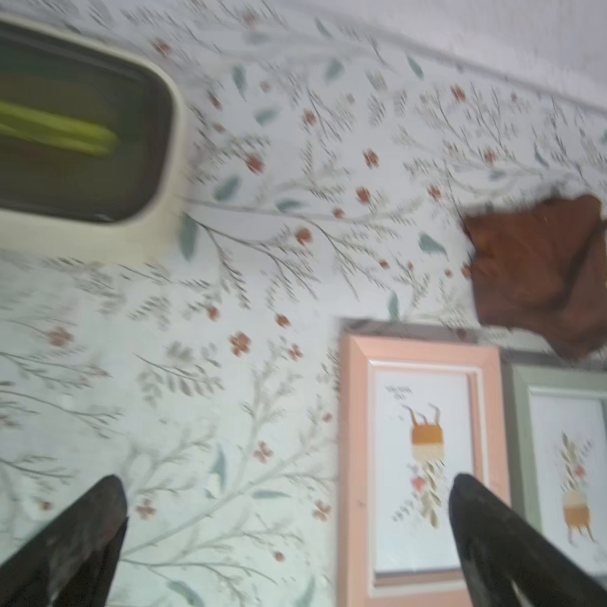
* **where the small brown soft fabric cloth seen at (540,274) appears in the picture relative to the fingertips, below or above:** Above
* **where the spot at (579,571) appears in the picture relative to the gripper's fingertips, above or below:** Below
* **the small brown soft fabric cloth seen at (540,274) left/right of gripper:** Right
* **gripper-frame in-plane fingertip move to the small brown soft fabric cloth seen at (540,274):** 0.234m right; 0.038m down
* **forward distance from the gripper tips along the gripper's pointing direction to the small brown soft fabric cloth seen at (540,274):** 0.238m
